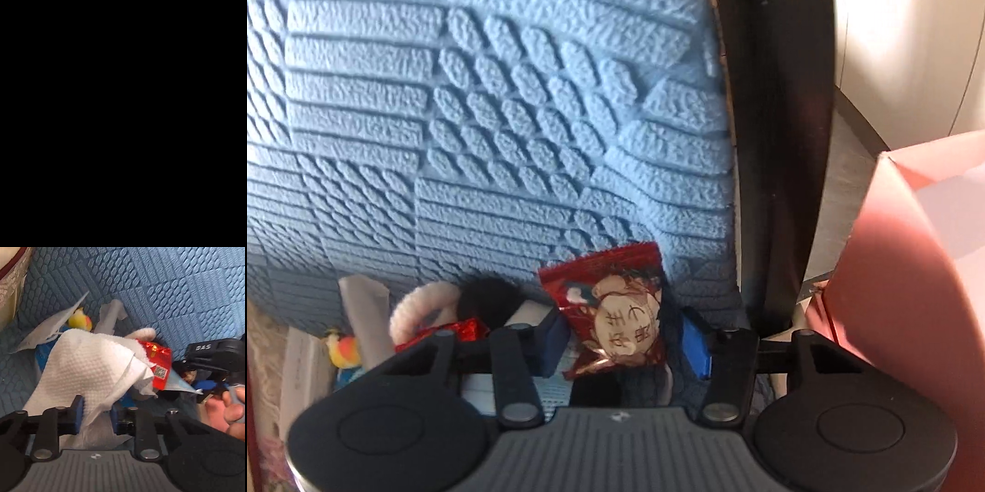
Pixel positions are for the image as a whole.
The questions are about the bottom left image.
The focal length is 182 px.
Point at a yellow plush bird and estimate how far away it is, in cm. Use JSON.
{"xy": [80, 321], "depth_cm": 24.0}
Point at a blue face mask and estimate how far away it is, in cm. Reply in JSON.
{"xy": [180, 383], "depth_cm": 21.4}
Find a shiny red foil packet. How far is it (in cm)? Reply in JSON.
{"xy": [158, 363], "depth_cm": 20.5}
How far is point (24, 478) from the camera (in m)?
0.045
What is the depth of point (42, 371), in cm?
22.1
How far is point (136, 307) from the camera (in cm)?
25.0
